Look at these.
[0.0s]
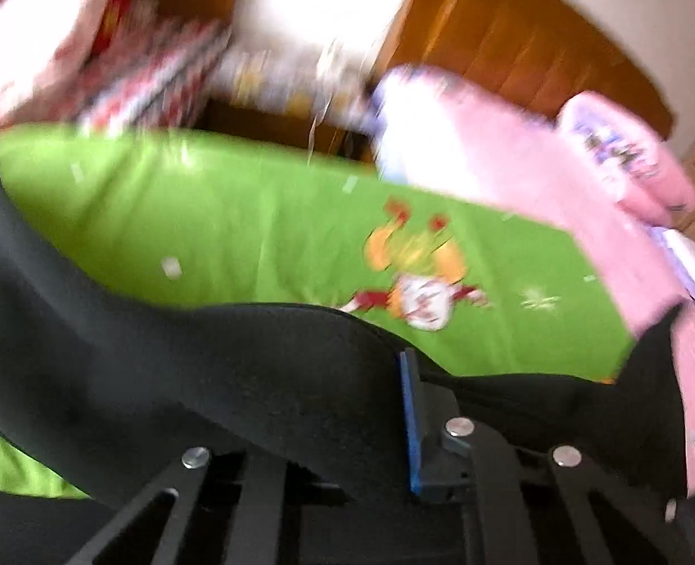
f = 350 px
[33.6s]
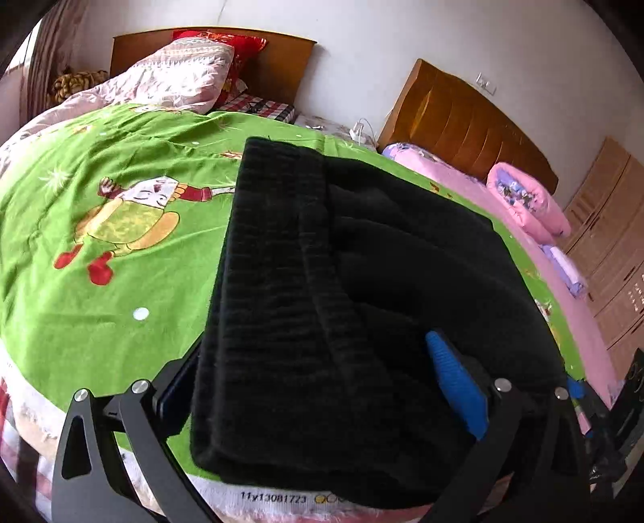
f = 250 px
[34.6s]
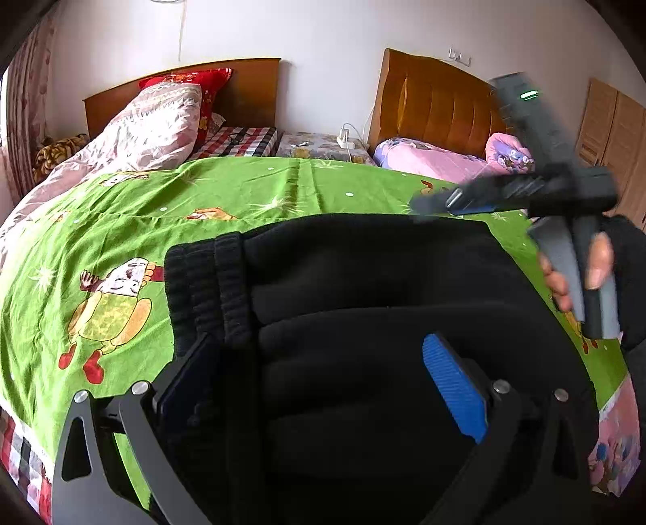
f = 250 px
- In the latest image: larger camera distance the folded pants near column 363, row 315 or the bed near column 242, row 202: the bed
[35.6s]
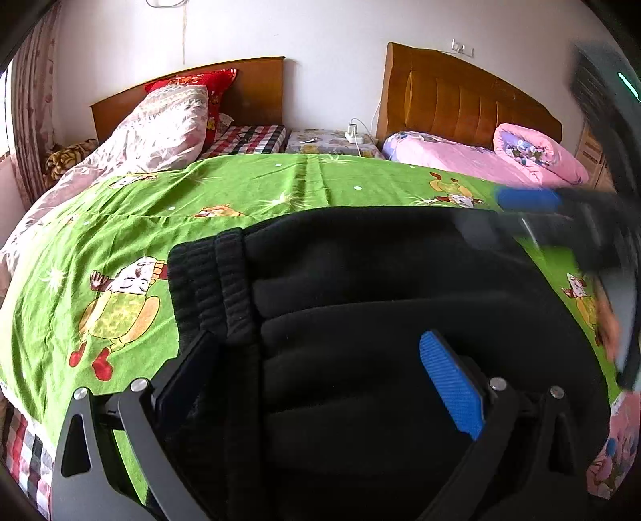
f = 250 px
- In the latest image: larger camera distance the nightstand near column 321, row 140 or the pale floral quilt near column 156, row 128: the nightstand
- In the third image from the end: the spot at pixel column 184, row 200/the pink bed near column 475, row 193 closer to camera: the spot at pixel column 184, row 200
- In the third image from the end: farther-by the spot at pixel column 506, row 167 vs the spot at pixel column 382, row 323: 43.7 inches
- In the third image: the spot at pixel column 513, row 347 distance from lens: 4.6 inches
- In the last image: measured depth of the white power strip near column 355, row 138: 46.7 inches
